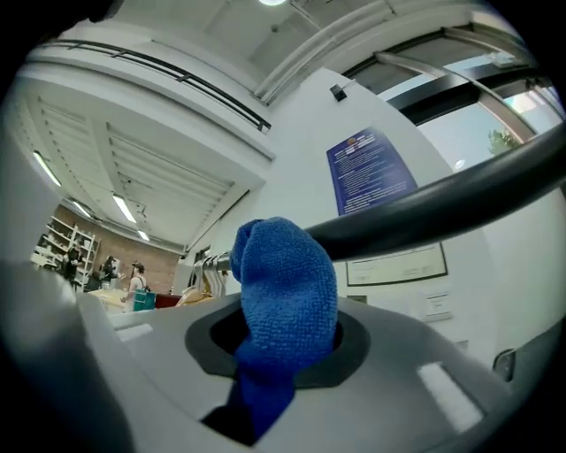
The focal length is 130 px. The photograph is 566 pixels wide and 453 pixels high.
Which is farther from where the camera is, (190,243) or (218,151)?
(190,243)

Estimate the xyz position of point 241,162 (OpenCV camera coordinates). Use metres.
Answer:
(-0.342, -0.524, 1.041)

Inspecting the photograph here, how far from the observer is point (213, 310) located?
6.6cm

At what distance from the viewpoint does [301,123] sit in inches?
41.43

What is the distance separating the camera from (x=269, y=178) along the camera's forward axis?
1.147m

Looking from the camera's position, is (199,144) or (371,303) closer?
(371,303)

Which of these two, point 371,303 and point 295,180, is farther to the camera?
point 295,180

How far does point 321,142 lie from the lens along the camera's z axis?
740 millimetres

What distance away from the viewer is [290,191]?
0.821 m

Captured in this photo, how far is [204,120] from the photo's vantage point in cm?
84.3

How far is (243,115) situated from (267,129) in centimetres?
43.6

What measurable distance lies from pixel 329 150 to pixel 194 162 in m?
1.105

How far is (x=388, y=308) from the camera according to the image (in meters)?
0.276

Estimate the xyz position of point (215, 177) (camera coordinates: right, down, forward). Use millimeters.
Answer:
(-826, -580, 1495)

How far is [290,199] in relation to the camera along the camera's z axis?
0.792 metres

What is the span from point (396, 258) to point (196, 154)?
53.97 inches

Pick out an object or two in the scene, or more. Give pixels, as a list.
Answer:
- blue cloth [283, 296]
- pole [442, 208]

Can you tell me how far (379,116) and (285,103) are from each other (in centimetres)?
207.2
